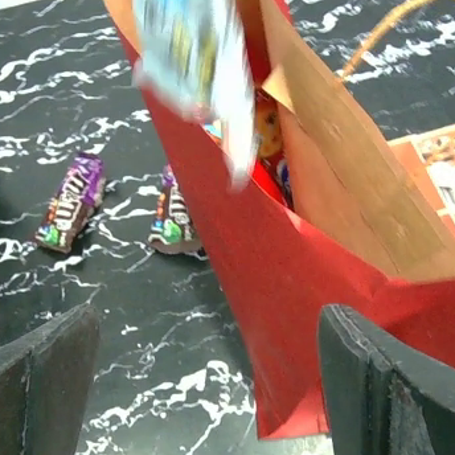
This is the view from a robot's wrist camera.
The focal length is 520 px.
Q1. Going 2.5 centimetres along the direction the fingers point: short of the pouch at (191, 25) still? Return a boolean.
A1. True

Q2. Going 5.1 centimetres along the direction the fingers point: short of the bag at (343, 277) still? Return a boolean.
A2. True

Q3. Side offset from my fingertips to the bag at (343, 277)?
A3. 0.065 metres right.

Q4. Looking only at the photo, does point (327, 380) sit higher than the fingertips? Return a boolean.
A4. False.

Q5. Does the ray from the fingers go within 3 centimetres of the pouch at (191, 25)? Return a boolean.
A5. False

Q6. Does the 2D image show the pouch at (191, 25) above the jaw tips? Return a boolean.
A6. True.

